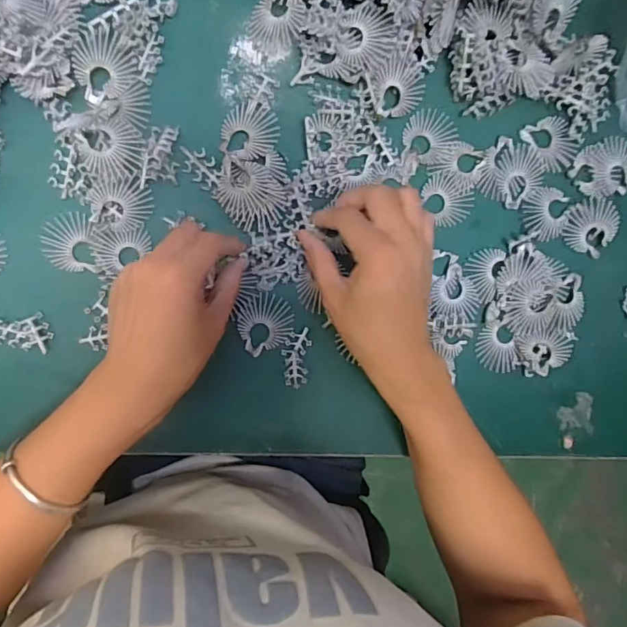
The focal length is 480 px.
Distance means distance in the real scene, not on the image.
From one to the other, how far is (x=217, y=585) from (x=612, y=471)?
1.337 meters

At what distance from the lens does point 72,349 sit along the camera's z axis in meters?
0.318

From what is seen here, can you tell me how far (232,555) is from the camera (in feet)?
0.788

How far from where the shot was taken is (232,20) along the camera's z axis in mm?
340

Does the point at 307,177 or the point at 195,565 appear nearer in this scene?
the point at 195,565

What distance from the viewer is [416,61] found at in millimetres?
352

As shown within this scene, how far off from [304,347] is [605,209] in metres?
0.254

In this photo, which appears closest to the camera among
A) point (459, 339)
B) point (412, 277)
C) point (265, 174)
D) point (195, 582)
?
point (195, 582)

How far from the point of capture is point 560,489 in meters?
1.240

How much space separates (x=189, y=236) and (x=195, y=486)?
198 millimetres

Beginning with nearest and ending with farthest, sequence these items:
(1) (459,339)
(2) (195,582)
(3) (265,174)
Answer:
(2) (195,582) < (3) (265,174) < (1) (459,339)

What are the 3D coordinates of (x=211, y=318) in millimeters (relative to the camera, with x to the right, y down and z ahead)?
(-62, 3, 281)

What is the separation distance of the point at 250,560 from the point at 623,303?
1.156 feet

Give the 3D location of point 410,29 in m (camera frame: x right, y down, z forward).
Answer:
(0.064, -0.194, 0.340)

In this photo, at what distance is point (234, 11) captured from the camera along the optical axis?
0.340 meters

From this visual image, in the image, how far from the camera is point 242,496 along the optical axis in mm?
333

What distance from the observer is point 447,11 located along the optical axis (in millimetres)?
343

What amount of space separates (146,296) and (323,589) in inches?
6.84

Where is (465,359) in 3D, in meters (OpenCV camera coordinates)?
(0.115, 0.036, 0.383)

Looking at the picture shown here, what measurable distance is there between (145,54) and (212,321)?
0.191 m

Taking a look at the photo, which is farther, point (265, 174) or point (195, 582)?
point (265, 174)

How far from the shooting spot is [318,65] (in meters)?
0.340

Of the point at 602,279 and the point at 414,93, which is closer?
the point at 414,93
